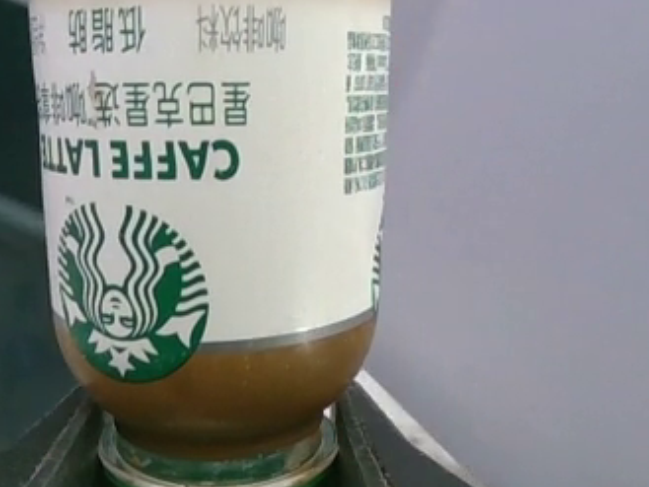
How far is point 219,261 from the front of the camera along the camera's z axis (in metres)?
0.10

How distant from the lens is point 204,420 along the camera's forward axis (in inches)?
4.00

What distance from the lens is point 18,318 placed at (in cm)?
31.2

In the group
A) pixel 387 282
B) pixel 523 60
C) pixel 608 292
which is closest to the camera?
pixel 608 292

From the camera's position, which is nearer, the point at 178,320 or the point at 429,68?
the point at 178,320

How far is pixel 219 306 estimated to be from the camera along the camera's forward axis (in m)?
0.10

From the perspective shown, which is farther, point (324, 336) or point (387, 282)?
point (387, 282)

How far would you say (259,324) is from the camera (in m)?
0.10

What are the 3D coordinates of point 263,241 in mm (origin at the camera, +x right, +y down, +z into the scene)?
(-8, 0, 97)

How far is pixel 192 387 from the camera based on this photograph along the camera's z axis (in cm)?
9.9

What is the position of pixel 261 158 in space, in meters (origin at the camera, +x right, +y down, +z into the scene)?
(-0.008, -0.010, 0.095)

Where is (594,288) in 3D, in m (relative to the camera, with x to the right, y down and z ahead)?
(0.272, 0.047, 0.806)

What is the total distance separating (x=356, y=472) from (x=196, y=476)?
2.3 cm

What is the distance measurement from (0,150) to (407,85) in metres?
0.54

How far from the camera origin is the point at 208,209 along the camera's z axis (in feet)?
0.31

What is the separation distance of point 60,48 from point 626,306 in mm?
767

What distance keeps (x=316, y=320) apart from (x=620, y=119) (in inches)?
29.81

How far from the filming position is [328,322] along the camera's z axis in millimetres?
104

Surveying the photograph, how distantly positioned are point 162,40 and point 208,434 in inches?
2.03

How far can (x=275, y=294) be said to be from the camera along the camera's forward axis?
0.323ft

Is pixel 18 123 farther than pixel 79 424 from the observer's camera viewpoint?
Yes

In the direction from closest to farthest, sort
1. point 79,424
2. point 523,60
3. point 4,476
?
point 4,476, point 79,424, point 523,60

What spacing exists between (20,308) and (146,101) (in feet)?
0.80
